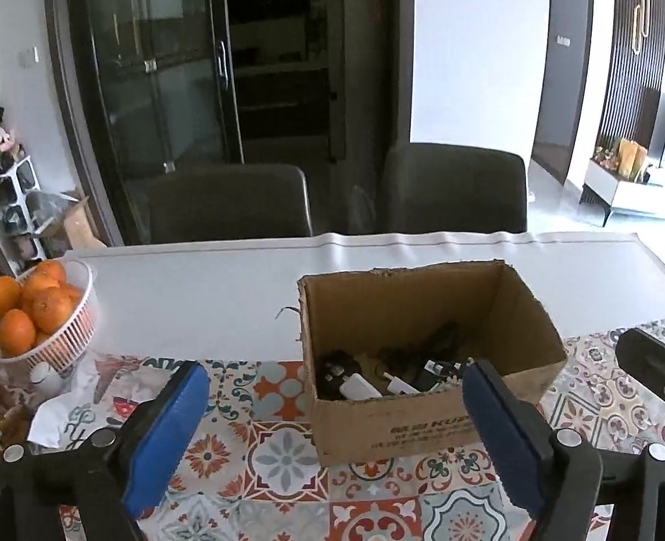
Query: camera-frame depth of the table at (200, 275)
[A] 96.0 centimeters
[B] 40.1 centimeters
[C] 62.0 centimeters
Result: [C]
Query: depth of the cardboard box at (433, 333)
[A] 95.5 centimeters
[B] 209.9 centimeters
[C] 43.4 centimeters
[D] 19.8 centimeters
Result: [C]
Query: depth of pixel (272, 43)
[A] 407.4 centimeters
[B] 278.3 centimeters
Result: [B]
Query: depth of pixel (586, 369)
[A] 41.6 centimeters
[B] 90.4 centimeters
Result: [A]
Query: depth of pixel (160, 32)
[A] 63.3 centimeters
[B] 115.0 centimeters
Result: [B]
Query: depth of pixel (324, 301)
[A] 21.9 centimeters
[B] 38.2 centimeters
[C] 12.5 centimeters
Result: [B]
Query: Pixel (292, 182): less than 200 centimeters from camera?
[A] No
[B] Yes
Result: [B]
